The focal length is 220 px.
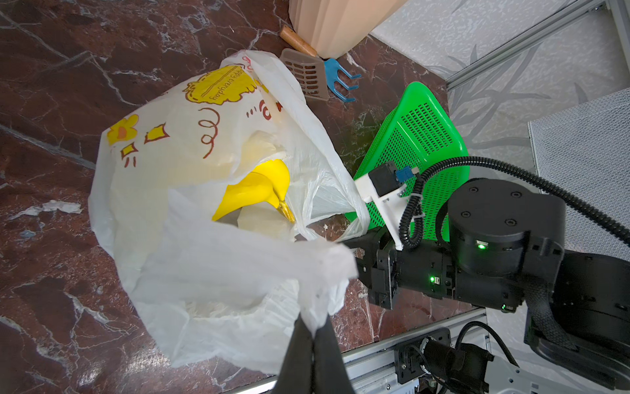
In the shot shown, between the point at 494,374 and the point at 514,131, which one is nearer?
the point at 494,374

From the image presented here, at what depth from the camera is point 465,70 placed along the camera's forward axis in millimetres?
766

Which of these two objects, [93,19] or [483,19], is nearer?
[93,19]

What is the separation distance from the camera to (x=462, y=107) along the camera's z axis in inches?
30.99

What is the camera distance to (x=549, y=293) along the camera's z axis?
6.57 inches

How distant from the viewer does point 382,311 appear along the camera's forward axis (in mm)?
478

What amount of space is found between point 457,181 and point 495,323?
1.473 ft

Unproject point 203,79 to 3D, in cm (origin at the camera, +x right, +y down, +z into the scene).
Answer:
(-10.4, -10.3, 20.7)

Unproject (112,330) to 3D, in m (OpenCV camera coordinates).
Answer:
(-0.239, 0.150, 0.262)

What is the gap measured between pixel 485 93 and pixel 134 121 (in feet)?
3.091

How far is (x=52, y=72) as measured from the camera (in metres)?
0.268

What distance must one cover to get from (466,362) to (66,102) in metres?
0.734

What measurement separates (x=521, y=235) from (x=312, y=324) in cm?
16.5

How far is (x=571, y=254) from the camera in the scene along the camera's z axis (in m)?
0.184

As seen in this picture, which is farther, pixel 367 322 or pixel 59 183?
pixel 367 322

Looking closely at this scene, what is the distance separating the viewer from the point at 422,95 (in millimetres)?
517

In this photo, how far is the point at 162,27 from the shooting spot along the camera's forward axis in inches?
13.26

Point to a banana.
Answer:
(259, 191)
